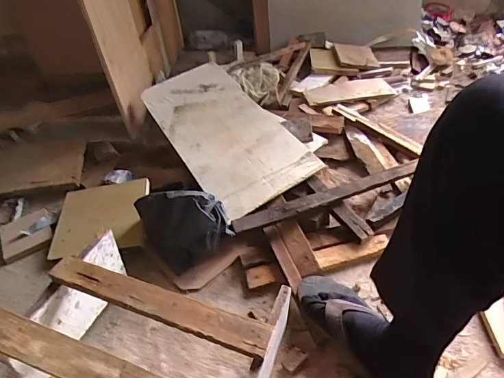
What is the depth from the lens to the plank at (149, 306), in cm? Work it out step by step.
Edges: (52, 269), (267, 342)
True size across the view ≈ 34.2 cm
Apparent size = √((267 − 52)² + (342 − 269)²) = 227 px
Focal length ≈ 390 px
Depth = focal length × true size ÷ apparent size = 390 × 34.2 ÷ 227 = 58.8 cm
